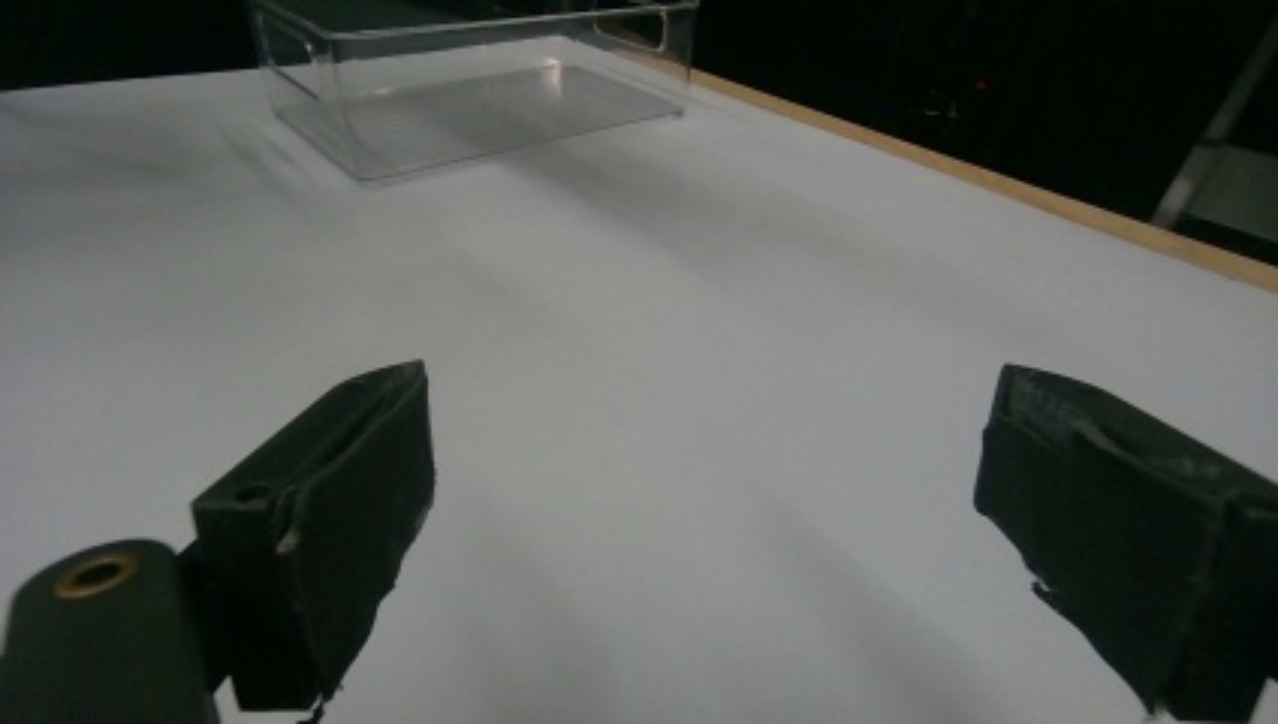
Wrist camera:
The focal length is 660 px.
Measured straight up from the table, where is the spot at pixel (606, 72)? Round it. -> Relative to the table, the height of the spot at pixel (606, 72) is 0.04 m.
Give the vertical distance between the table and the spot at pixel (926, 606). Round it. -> Measured up from the table, the spot at pixel (926, 606) is at 0.00 m.
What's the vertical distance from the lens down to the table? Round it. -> The camera is 0.15 m above the table.
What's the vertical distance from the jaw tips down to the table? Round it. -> The tool tip's height over the table is 0.08 m.
